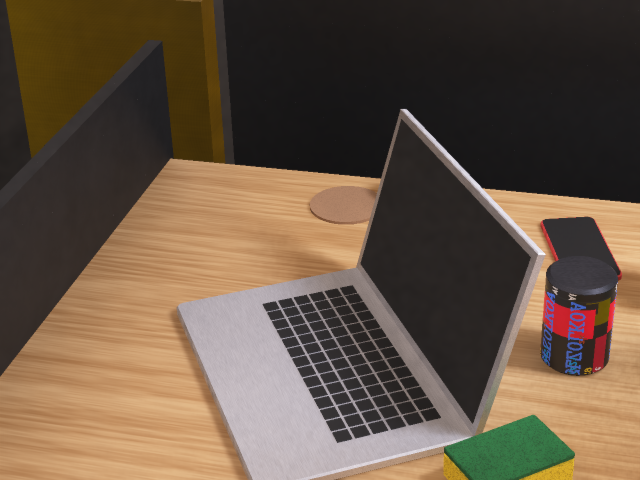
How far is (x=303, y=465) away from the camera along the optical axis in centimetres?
120.9

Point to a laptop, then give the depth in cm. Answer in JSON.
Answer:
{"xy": [375, 331], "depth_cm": 139.7}

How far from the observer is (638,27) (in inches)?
73.59

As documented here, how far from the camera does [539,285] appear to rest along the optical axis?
1.492 metres

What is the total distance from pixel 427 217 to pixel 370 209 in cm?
30.3

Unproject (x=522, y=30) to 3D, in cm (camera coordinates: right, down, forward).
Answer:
(31.0, -32.1, 191.7)

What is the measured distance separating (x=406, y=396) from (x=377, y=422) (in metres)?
0.052

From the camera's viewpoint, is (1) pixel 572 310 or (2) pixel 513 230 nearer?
(2) pixel 513 230

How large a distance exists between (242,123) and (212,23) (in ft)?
1.299

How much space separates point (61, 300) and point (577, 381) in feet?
1.998

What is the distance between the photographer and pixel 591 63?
191.6 centimetres

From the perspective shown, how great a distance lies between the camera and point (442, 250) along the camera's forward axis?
1319 mm

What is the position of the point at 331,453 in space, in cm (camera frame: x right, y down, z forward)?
(1.1, 20.9, 122.3)

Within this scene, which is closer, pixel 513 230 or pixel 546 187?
pixel 513 230

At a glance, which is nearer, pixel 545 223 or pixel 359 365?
pixel 359 365

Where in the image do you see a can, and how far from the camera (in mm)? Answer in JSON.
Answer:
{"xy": [578, 315], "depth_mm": 1295}

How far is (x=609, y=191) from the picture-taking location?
201.7 cm

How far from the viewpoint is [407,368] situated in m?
1.336

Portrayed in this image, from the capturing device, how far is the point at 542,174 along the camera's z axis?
203.2 cm
